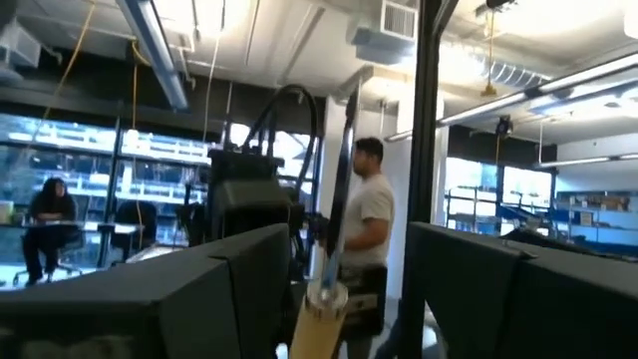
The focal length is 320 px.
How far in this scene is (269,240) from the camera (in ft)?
0.281

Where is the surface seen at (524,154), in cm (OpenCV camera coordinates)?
(338.7, -47.4, 532.3)

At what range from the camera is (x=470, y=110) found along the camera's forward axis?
343.1 centimetres

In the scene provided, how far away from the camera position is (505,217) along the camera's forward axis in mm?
4922

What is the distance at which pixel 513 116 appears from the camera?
5011 millimetres

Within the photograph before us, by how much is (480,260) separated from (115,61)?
5.324 metres

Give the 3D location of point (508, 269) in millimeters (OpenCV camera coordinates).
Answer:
(38, 18, 65)

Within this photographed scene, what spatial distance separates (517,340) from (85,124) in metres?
5.130

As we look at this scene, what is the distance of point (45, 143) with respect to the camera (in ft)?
12.963

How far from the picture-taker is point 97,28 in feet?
12.161

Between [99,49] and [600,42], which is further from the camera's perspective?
[99,49]

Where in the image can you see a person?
[371,219]

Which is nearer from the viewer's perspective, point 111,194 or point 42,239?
point 42,239

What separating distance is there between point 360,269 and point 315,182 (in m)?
4.388

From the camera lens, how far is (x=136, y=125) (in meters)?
4.247

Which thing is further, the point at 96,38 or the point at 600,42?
the point at 96,38

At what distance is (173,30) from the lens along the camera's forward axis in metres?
3.597

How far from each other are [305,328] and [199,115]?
4.756 m
